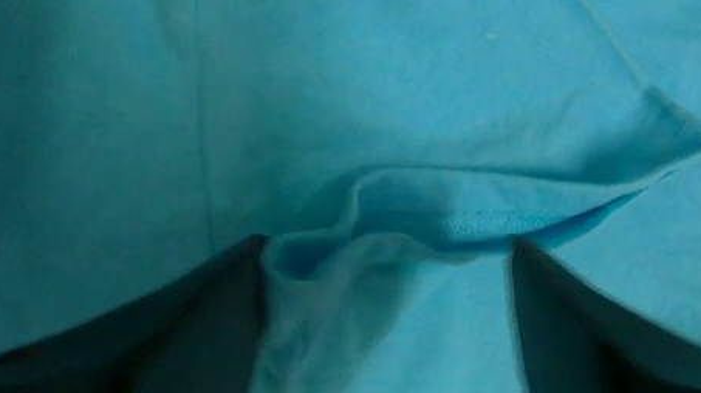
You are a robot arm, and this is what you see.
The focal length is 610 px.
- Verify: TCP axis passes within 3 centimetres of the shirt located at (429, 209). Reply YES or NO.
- YES
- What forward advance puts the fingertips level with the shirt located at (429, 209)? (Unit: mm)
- Something like 23 millimetres.
